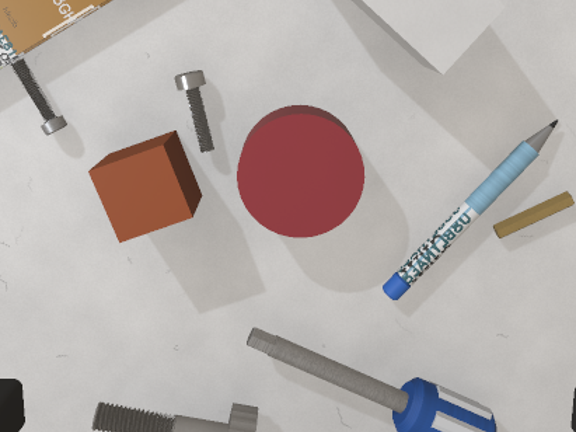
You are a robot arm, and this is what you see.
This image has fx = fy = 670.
**camera view, up or down, to get the fingers pointed at the screwdriver at (x=411, y=406)**
down

**how much do we translate the arm in the plane at right angles to the fingers to target the bolt at (x=38, y=98)
[mm]**
102 left; 36 up

**Could you tell me the side and height adjustment to line the gripper up with the block at (x=146, y=187)? [mm]**
56 left; 6 up

**To point the jaws dead-on at the cylinder at (x=300, y=171), how much should they move horizontally and vertically in the tool frame? [mm]**
0 right; 10 up

**Should the jaws be shifted right to match up with the bolt at (x=196, y=105)?**
No.

**Please report the left/right offset of the driver bit at (x=533, y=215) from the gripper. [mm]**
97 right

**Is the robot's tool lined up with the pen at (x=467, y=213), allowing 31 mm of error?**
No.

